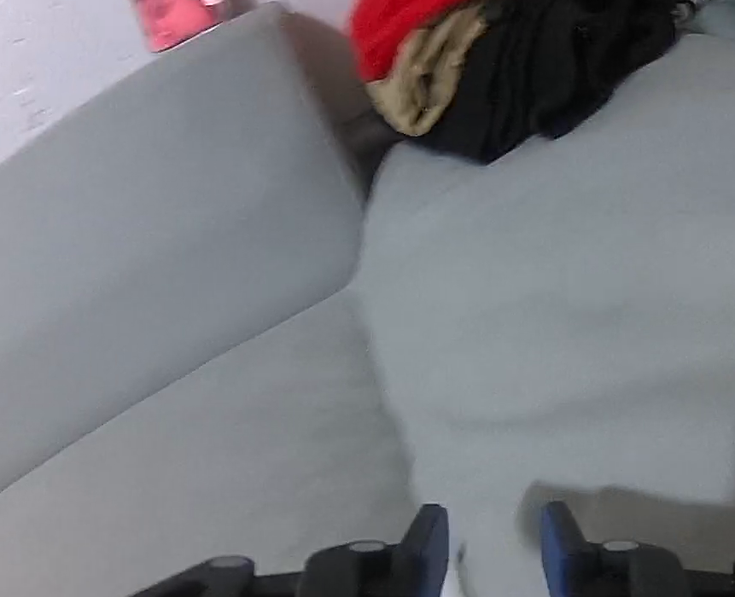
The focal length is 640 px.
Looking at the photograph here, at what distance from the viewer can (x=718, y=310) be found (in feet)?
0.653

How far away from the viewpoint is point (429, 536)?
10.8cm

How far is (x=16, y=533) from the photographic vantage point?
447mm

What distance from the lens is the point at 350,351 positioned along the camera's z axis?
42.5cm

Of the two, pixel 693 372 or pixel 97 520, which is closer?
pixel 693 372

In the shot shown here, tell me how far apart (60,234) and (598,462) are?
20.28 inches

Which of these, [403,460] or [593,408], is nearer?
[593,408]

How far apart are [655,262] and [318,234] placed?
33.2 centimetres

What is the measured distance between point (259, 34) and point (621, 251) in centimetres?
39.8

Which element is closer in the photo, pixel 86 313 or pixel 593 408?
pixel 593 408

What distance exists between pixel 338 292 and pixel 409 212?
3.75 inches

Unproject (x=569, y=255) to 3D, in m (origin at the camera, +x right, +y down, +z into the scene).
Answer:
(0.093, -0.021, 0.283)

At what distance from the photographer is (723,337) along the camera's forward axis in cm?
18.9

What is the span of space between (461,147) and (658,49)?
0.152m

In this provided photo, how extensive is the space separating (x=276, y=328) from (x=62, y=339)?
21.9 centimetres

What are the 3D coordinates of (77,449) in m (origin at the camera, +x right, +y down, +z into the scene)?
(-0.262, 0.123, 0.510)

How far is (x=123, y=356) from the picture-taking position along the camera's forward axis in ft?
1.786

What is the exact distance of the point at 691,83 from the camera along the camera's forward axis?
32.1 cm

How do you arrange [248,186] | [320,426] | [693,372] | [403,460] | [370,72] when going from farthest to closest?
[248,186] → [370,72] → [320,426] → [403,460] → [693,372]

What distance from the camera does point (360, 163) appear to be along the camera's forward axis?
0.544 m

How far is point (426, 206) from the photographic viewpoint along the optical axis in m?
0.435

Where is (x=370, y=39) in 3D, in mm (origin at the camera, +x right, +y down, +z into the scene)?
(-5, -196, 454)

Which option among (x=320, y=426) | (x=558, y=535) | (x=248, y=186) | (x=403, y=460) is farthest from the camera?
(x=248, y=186)
